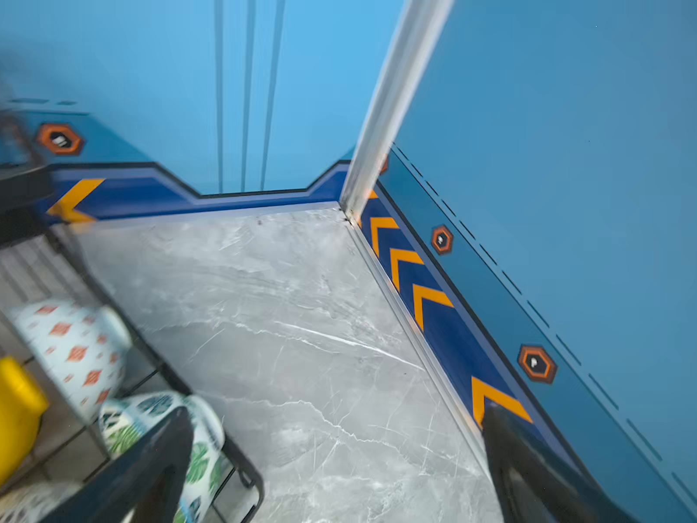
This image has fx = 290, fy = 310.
**Question:** At what distance from the camera does the spot at pixel (43, 132) appear, in centimeters? Tell me briefly.
**Answer:** 33.5 centimeters, roughly.

**Question:** Estimate the camera's range to the spot at pixel (545, 393). (in centimeters) Tell me briefly.
**Answer:** Looks like 37.2 centimeters.

**Question:** Depth-wise, the spot at pixel (113, 419) or the spot at pixel (256, 303): which comes first? Tell me briefly.
**Answer:** The spot at pixel (113, 419), by the look of it.

**Question:** How far into the scene is the spot at pixel (620, 478), counting from the camera, in centimeters? Tell me briefly.
**Answer:** Depth: 32.0 centimeters.

**Question:** If I'm looking through this camera, how far away is the spot at pixel (647, 30), in centimeters? Answer in a sentence.
**Answer:** Its depth is about 25.4 centimeters.

